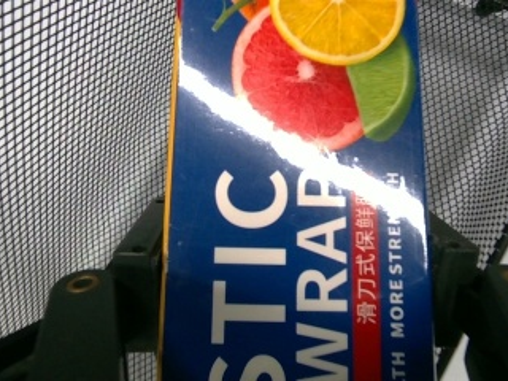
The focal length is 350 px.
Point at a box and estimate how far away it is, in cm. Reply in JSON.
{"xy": [296, 304], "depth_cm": 7.1}
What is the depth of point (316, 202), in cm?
7.3
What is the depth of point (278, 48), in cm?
7.8
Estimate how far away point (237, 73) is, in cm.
7.8
